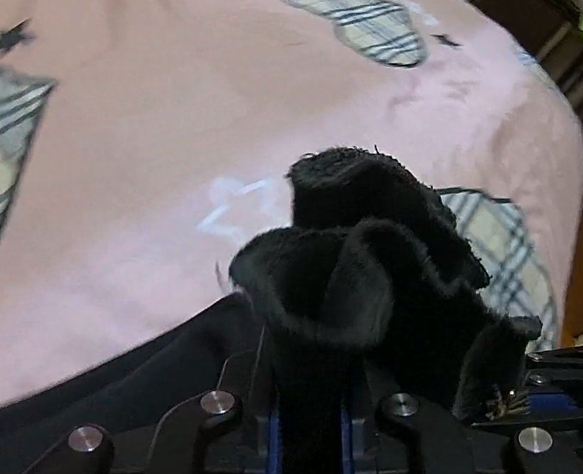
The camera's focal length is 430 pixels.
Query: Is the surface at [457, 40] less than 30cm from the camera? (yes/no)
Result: no
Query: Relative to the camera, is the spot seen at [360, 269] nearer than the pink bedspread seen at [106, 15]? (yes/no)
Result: yes
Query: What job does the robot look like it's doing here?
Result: Possibly handling dark fabric
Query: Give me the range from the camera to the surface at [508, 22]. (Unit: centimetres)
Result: 152.0cm
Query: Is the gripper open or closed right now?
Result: I can't tell for sure, because dark fabric hides the ends of the gripper.
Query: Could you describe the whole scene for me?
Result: A bunched-up piece of black, fuzzy-edged fabric sits in the middle of the view, in front of dark parts with round metal fasteners. Behind it is a pale pink cloth decorated with stars and plaid patches.
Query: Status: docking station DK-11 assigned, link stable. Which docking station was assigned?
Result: DK-11
